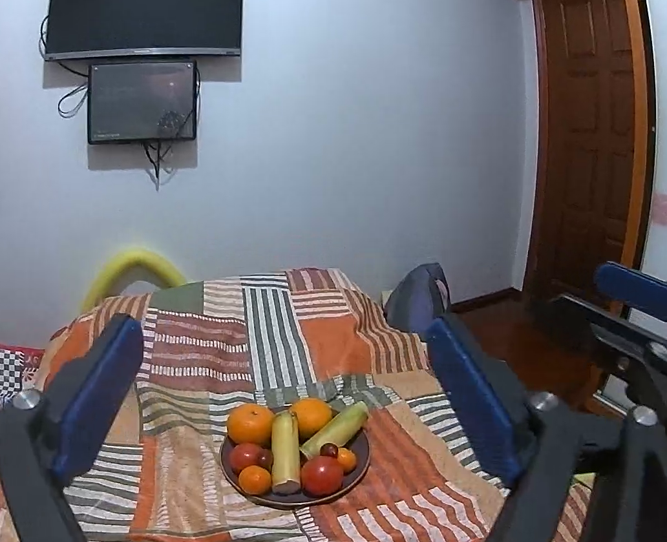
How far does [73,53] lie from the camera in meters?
0.968

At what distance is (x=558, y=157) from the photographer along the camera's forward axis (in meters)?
1.919

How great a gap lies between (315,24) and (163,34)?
618mm

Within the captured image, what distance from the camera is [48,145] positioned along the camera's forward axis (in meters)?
1.090

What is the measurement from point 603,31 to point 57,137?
8.337 ft

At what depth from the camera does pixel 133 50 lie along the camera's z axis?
1.059 meters

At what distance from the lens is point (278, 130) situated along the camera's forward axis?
1.451 m

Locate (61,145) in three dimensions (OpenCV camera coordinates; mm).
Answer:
(-958, -419, 1112)

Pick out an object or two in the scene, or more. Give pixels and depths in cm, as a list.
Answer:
- wooden door (589,135): 169.6 cm
- TV (147,3): 101.8 cm
- striped patchwork bedspread (273,362): 68.9 cm

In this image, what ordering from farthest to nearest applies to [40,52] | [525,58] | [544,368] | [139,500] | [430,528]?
[525,58] → [544,368] → [40,52] → [139,500] → [430,528]

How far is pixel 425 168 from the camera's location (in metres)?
1.809

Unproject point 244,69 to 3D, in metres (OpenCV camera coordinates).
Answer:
(-0.323, -0.747, 1.316)

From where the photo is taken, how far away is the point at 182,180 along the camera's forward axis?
1354 mm

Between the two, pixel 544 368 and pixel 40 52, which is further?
pixel 544 368

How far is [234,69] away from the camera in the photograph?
1301 millimetres

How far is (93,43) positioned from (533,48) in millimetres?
2251

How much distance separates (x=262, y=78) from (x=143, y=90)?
0.460m
